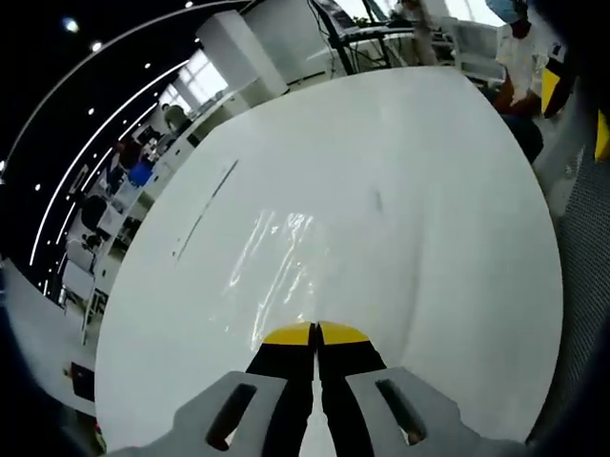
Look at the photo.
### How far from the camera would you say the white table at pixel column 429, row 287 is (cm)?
Approx. 14.5 centimetres.

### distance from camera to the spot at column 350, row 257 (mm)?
Approx. 195 millimetres.

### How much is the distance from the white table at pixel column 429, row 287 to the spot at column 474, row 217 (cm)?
Approx. 8.8 centimetres.

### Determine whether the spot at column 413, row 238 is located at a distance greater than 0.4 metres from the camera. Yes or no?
No.

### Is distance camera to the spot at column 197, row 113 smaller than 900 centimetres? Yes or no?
Yes.

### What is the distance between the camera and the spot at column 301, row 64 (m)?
Approx. 3.648 metres.

